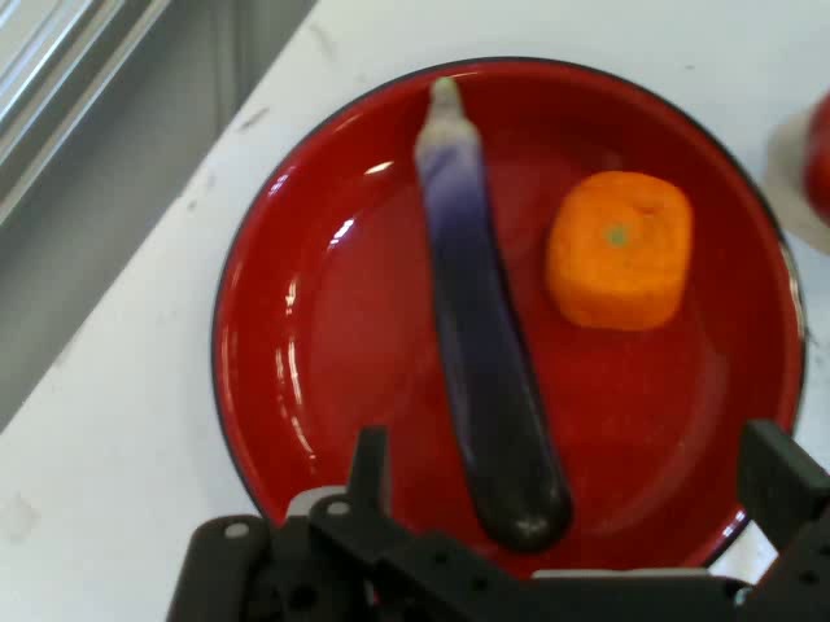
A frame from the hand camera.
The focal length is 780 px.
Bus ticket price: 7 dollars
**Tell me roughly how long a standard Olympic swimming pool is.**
An Olympic swimming pool is 50 metres long.

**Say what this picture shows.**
A robot gripper is held over a round red plate with a toy-like eggplant and an orange item on it.

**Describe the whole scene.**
A glossy red plate with a dark rim sits on a white surface, holding a long purple eggplant and a rounded orange object. Black gripper parts show along the bottom edge, and a red object is partly visible at the right. A grey structure with ridges fills the upper left corner.

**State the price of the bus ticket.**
7 dollars

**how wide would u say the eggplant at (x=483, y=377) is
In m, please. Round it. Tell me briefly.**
I'd estimate 0.03 m.

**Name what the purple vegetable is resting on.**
The red plate

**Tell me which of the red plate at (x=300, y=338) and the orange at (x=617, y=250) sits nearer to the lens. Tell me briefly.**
Going with the orange.

